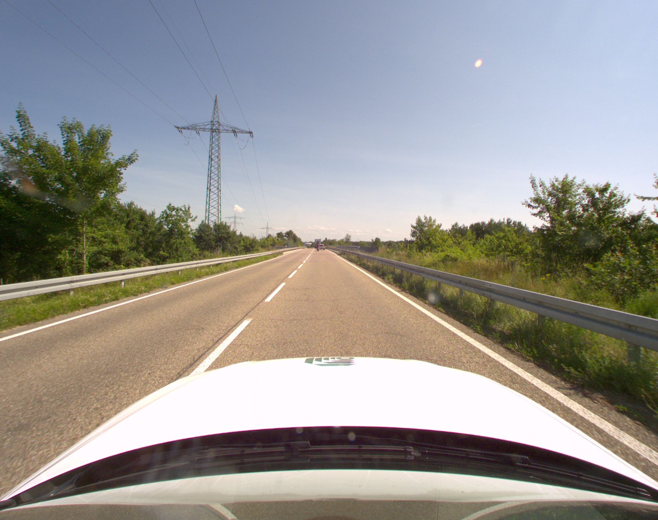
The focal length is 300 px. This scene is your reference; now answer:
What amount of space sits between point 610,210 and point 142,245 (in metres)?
33.7

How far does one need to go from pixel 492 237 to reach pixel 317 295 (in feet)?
48.0

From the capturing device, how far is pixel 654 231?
935 centimetres

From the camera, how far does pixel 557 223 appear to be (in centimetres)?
1360

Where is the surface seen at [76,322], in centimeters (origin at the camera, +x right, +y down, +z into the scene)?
(-519, 125, 625)

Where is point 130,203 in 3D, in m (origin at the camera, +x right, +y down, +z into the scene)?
(-17.46, -4.93, 26.24)

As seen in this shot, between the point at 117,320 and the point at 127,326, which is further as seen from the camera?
the point at 117,320

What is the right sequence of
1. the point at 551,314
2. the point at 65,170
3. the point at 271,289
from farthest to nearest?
the point at 65,170
the point at 271,289
the point at 551,314

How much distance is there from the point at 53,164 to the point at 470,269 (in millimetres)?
18728

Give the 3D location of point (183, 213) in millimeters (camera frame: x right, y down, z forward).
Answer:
(-13250, -4212, 27206)

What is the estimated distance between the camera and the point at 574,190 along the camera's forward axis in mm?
13222

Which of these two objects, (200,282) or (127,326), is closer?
(127,326)

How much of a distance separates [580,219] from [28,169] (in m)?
22.7

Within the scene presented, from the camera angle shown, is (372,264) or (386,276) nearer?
(386,276)

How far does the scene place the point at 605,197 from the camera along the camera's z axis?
10.8m

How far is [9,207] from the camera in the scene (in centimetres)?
1217

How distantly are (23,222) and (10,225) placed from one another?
1.13 metres

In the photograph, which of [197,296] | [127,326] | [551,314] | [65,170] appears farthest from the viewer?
[65,170]

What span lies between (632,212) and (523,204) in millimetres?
4174

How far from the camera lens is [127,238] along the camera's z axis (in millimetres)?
21827

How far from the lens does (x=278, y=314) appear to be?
22.7 ft

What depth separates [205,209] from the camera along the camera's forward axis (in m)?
62.2

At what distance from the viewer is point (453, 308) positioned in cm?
684
